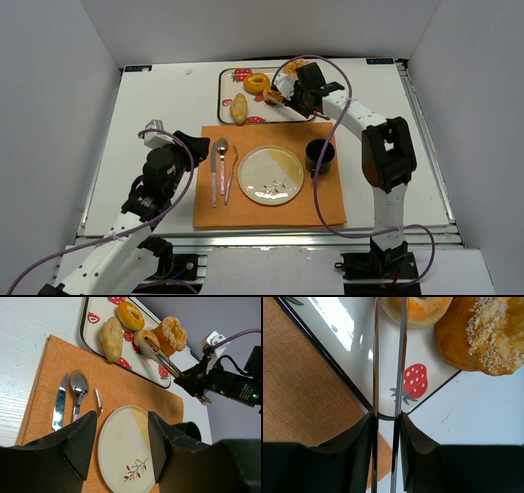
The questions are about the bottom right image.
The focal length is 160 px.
### Compared with the spot at (440, 406), is the sugared bun located at (479, 334) closer to the camera? Return a boolean.
true

### In this picture, how far from the camera is the spot at (442, 431)? Reply in plain English.
The depth is 29.5 centimeters.

### Of the two, the spot at (505, 401) and the spot at (380, 317), which one is farther back? Reply in plain English.
The spot at (505, 401) is deeper.

### Roughly how far is the sugared bun located at (479, 334) from the spot at (366, 420) in the actual scene? Reply in plain English.
That's roughly 13.1 centimeters.

